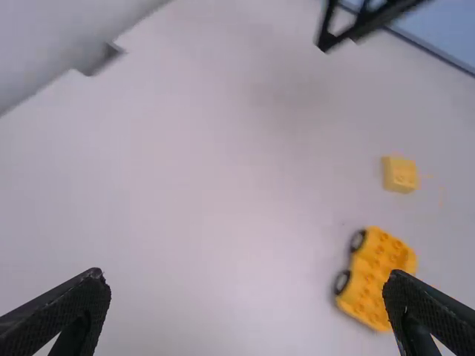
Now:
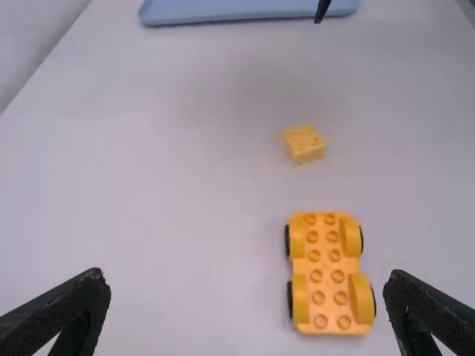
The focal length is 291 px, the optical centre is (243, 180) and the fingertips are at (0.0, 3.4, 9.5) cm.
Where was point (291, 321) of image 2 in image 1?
[334, 298]
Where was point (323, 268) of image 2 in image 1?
[376, 276]
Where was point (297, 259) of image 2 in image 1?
[361, 259]
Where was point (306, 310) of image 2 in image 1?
[353, 296]
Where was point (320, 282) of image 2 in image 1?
[370, 283]
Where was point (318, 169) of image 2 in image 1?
[401, 202]
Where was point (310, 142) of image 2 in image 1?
[409, 178]
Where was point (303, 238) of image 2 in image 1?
[372, 247]
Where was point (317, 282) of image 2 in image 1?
[368, 282]
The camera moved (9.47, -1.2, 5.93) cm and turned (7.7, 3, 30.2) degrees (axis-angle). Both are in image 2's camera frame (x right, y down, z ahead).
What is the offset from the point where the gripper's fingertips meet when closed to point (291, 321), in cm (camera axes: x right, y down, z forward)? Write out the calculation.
In image 1: (334, 298)
Lens distortion: small
With the camera's turn undone = (334, 298) rotated by (-7.7, -3, -30.2) degrees = (381, 280)
Parallax in x = 381 - 291 = 90 px
Pixels from centre = 381 - 243 = 138 px
Depth = (focal length · move right - pixels from centre · move ahead) / parallax = (291 · 9.47 - 138 · 5.93) / 90 = (2755.77 - 818.34) / 90 = 1937.43 / 90 = 21.5 cm
Right of the camera = (x - centre x) · depth / focal length = (291 - 243) · 21.5 / 291 = 3.5 cm
Down from the camera = (y - centre y) · depth / focal length = (321 - 180) · 21.5 / 291 = 10.4 cm
Offset = (right, down, depth) - fingertips = (3.5, 10.4, 21.5) - (0.0, 3.4, 9.5) = (3.5, 7.0, 12.0) cm
Between the fingers? no
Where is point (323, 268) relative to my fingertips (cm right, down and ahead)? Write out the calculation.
In image 1: (376, 276)
Lens distortion: small
With the camera's turn undone = (376, 276) rotated by (-7.7, -3, -30.2) degrees = (403, 238)
Parallax in x = 403 - 323 = 80 px
Pixels from centre = 403 - 243 = 160 px
Depth = (focal length · move right - pixels from centre · move ahead) / parallax = (291 · 9.47 - 160 · 5.93) / 80 = (2755.77 - 948.8) / 80 = 1806.97 / 80 = 22.6 cm
Right of the camera = (x - centre x) · depth / focal length = (323 - 243) · 22.6 / 291 = 6.2 cm
Down from the camera = (y - centre y) · depth / focal length = (268 - 180) · 22.6 / 291 = 6.8 cm
Offset = (right, down, depth) - fingertips = (6.2, 6.8, 22.6) - (0.0, 3.4, 9.5) = (6.2, 3.4, 13.1) cm
Between the fingers? no
